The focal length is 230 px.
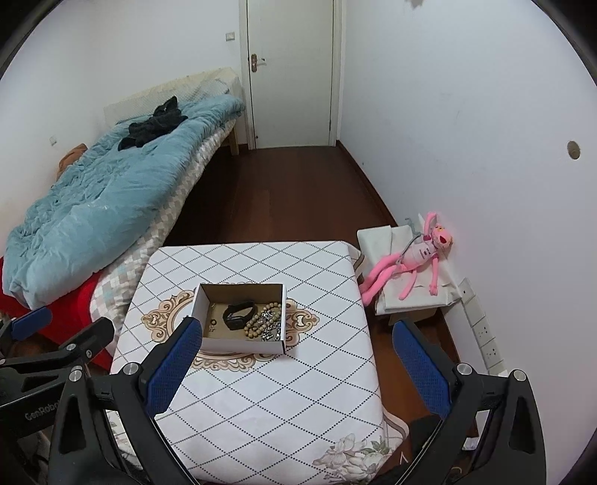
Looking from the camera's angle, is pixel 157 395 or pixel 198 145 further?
pixel 198 145

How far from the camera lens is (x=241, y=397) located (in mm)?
349

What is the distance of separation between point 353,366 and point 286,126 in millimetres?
2287

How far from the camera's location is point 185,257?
1.922 ft

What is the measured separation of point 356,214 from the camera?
1.453 m

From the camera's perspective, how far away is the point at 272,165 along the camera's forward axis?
1940mm

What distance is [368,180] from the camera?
1.610 metres

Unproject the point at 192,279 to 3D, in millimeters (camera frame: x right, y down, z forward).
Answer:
(-261, 65, 535)

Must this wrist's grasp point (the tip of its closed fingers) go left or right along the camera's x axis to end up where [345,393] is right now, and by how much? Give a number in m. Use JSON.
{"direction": "right", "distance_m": 0.087}

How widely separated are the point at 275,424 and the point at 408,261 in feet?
2.540

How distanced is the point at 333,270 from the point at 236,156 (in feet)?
6.576

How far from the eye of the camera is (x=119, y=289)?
19.39 inches

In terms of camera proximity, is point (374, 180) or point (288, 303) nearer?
point (288, 303)

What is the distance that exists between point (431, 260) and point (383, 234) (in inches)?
9.99

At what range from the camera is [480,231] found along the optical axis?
59.4 centimetres

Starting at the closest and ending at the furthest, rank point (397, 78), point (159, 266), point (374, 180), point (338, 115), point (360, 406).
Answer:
point (360, 406) < point (159, 266) < point (397, 78) < point (374, 180) < point (338, 115)

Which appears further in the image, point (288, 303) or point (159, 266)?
point (159, 266)

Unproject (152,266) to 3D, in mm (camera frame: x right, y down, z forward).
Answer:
(-410, 36, 564)

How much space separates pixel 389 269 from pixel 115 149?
76.01 inches

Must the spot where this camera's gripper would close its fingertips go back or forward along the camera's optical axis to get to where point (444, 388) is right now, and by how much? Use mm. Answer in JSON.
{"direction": "back", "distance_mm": 70}

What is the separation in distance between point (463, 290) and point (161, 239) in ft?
3.648

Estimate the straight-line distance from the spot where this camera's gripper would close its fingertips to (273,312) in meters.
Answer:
0.355

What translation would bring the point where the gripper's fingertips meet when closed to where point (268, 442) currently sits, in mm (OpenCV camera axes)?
(-49, 284, 162)

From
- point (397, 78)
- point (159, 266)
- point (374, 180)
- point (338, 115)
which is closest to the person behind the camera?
point (159, 266)

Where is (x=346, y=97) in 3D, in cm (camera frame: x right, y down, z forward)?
(45.8, -144.2, 174.4)

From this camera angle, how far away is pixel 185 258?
584 mm

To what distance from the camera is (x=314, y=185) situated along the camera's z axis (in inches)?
66.59
